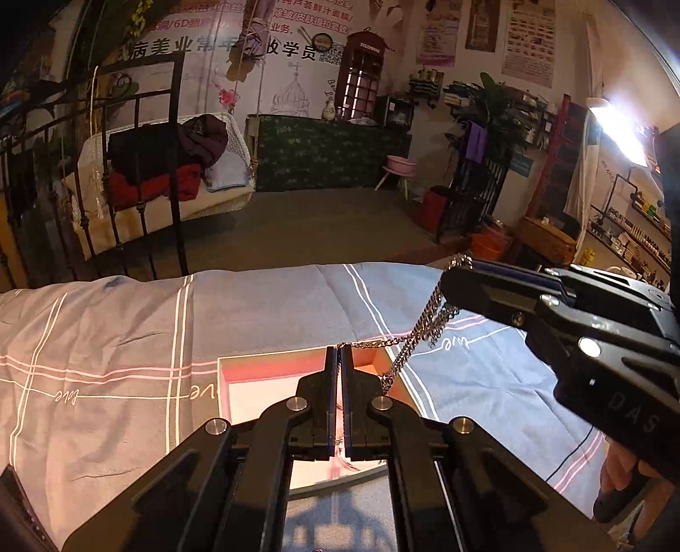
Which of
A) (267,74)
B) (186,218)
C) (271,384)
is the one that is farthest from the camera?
(267,74)

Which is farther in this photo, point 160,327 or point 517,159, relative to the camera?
point 517,159

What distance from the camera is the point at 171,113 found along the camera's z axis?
0.52m

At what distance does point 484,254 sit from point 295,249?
145.7cm

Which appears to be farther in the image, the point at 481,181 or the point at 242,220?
the point at 481,181

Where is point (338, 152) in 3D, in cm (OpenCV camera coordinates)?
(-1.4, -135.6, 241.1)

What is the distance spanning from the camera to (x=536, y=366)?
0.37 metres

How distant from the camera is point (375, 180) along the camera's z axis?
2845 millimetres

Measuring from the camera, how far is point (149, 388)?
248 mm

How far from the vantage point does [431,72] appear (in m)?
2.20

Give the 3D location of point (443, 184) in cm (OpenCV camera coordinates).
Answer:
(117.0, -114.3, 263.0)

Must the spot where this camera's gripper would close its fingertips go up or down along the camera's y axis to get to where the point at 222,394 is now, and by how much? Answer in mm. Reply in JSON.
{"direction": "down", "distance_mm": 75}

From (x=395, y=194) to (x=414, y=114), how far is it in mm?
1164

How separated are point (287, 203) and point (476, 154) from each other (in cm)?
157.2

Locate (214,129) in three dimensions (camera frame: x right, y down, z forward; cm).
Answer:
(-81.1, -101.2, 132.4)

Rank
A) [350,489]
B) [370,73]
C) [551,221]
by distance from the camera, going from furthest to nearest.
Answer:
[370,73]
[551,221]
[350,489]

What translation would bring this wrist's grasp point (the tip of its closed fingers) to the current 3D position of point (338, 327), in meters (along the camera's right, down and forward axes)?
(-0.002, 0.027, 0.258)

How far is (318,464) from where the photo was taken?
0.733ft

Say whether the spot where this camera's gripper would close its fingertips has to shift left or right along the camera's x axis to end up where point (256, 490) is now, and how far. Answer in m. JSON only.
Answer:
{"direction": "left", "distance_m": 0.019}

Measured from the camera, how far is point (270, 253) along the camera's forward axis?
4.895 ft

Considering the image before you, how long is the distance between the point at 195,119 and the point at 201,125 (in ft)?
0.26

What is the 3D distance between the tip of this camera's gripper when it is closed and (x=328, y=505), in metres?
0.18

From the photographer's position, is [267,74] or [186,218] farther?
[267,74]

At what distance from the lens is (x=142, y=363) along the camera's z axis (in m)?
0.27

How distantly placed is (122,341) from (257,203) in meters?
1.98

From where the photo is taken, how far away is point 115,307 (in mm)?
327

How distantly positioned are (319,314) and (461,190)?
6.310 feet
